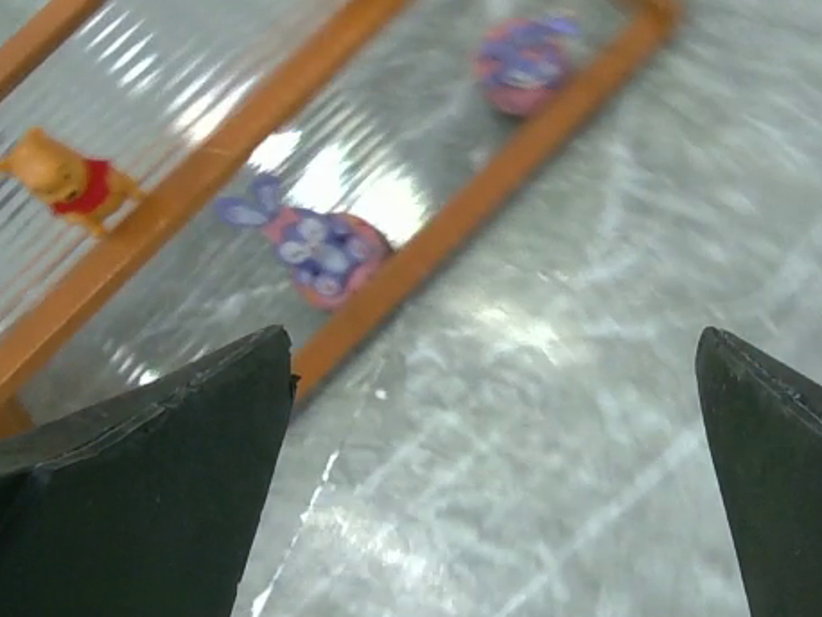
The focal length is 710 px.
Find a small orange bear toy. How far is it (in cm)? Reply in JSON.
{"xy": [83, 191], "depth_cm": 28.6}
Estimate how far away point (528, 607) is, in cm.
38.2
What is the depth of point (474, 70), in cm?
46.9
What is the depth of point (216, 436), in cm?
11.2
